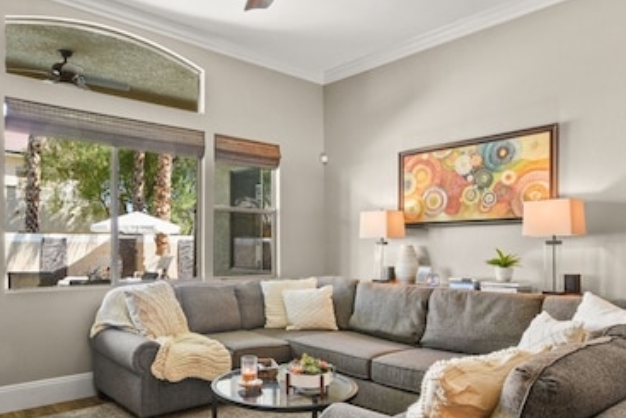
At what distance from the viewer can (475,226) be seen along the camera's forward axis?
446 cm

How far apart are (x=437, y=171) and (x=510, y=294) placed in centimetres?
141

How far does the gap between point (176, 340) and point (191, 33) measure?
2.70 m

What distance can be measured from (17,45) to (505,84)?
3750 mm

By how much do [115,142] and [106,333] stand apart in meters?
1.54

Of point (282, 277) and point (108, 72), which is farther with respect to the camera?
point (282, 277)

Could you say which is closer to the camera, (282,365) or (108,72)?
(282,365)

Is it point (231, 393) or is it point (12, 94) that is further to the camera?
point (12, 94)

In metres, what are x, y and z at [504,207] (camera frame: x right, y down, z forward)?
(1.48, 0.01, 4.27)

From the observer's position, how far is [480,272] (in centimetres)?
438

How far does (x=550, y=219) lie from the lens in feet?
11.8

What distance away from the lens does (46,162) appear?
380 cm

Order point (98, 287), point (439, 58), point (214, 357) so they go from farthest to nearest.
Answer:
point (439, 58) → point (98, 287) → point (214, 357)

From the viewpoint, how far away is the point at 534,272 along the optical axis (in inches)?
162

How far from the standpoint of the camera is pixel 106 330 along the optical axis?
12.0ft

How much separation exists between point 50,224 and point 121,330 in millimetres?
997

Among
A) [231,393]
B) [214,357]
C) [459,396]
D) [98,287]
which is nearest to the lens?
[459,396]

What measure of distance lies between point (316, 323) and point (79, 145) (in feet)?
7.87

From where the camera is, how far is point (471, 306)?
3.72 meters

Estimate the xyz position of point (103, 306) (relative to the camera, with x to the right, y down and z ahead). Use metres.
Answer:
(-1.62, 0.75, 3.79)

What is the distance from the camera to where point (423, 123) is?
4.90 metres

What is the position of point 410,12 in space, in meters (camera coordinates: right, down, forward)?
(0.75, -1.54, 4.45)

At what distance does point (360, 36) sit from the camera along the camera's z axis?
4.89 metres
